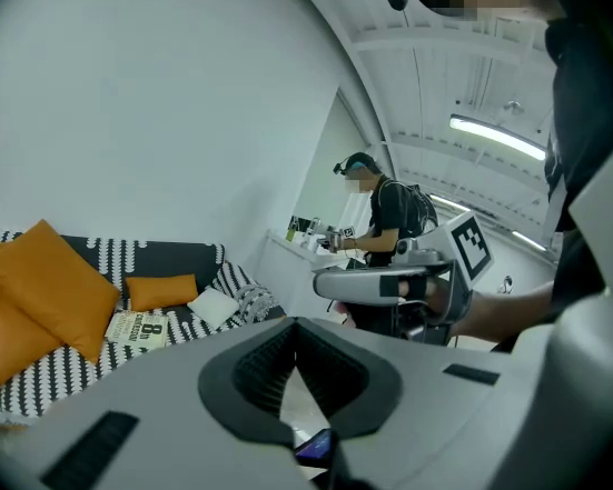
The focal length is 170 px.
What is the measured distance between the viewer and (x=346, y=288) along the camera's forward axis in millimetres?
144

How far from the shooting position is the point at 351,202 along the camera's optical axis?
279.9 cm

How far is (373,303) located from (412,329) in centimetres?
6.7

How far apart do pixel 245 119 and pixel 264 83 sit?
0.961ft

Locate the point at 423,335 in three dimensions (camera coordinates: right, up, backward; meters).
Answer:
(0.124, -0.097, -0.149)

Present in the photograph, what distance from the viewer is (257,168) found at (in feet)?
3.480

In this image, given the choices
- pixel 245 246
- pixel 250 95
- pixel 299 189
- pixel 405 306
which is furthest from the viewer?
pixel 299 189

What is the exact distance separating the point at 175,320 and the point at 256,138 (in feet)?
3.784

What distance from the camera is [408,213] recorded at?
88.9 centimetres

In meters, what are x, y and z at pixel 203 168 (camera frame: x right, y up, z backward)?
(-0.575, 0.427, -0.786)

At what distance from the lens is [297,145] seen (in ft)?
4.068

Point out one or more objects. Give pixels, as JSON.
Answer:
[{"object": "book", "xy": [144, 328]}]

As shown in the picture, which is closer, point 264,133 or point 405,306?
point 405,306

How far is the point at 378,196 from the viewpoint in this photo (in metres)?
0.962

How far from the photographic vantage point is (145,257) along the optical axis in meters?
0.651

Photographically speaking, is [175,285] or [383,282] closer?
[383,282]

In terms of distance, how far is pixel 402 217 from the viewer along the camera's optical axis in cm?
87.6

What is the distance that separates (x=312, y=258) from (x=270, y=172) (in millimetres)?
705
